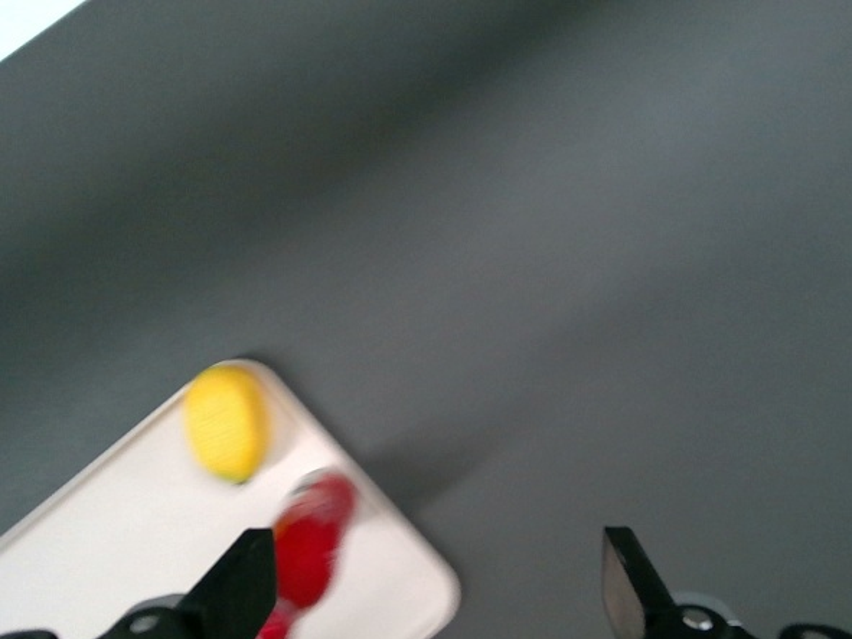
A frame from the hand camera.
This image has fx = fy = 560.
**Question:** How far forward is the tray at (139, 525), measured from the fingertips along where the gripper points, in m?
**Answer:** 0.240 m more.

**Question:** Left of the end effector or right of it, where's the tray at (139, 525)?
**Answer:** Easy: left.

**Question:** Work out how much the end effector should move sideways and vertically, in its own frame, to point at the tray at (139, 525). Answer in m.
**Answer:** You'd move 0.236 m to the left and 0.111 m down.

